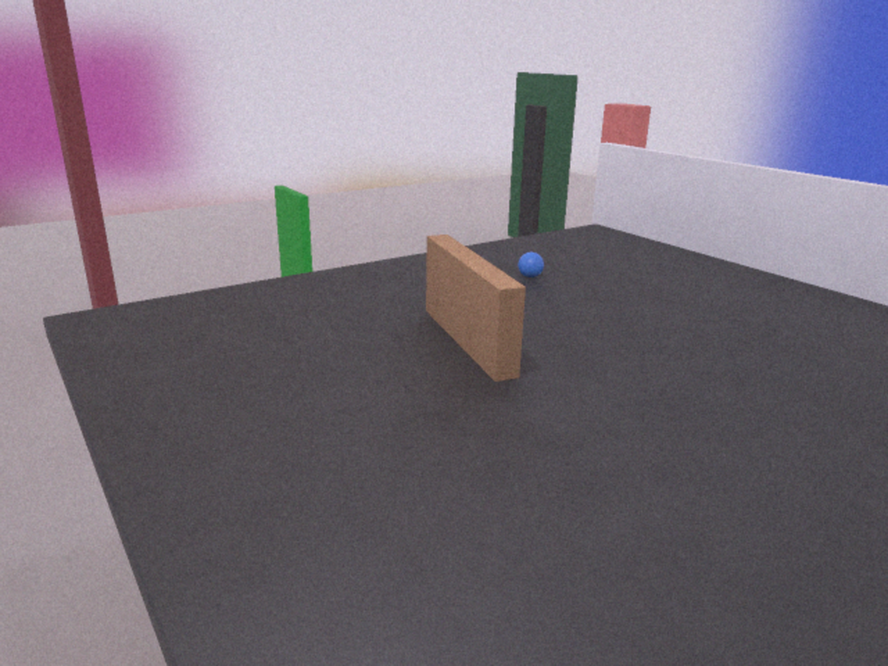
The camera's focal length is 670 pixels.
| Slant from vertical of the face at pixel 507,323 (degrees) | 0 |
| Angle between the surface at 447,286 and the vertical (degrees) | 0 |
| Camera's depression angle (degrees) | 23 |
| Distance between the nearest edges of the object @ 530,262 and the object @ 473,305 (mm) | 181 |
